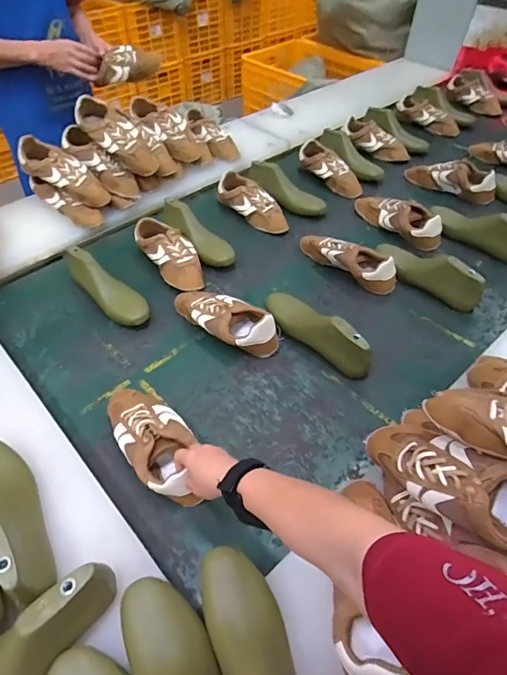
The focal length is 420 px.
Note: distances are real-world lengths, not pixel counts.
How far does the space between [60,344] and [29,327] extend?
8.8 cm

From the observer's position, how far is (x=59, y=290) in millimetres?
948

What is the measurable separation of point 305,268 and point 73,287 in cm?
54.1

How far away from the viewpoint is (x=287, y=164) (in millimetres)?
1353

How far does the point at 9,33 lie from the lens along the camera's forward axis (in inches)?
47.31

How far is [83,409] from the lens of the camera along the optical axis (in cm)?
73.4

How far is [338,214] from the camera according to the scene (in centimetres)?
116.2

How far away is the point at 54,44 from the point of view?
121.7 centimetres

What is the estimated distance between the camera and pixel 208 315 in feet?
2.676

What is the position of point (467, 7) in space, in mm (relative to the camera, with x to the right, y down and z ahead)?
(824, -1271, 1667)

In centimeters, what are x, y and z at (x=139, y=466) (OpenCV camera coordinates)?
(-17.0, 19.3, 61.0)

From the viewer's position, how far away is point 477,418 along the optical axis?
1.588ft

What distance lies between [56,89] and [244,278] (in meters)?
0.943

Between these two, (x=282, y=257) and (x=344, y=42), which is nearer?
(x=282, y=257)

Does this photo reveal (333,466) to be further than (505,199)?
No

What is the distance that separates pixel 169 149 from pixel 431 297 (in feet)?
2.584

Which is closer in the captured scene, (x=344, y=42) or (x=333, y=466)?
(x=333, y=466)

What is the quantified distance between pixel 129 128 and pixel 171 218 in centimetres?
26.6

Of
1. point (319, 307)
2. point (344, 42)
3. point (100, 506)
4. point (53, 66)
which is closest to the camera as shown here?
point (100, 506)

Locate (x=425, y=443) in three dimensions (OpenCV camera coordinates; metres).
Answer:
(0.222, 0.137, 0.535)

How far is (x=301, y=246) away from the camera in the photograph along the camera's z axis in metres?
1.028

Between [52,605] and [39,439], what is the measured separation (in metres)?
0.276

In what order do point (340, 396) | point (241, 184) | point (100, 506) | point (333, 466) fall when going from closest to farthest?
point (100, 506) < point (333, 466) < point (340, 396) < point (241, 184)
